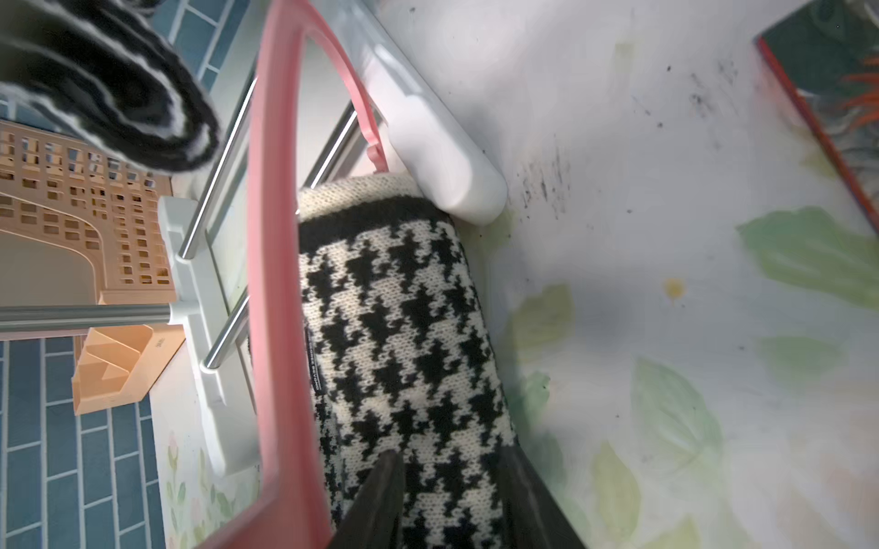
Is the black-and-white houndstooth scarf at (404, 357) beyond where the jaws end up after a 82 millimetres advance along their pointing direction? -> No.
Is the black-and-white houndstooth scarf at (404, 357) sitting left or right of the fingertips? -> left
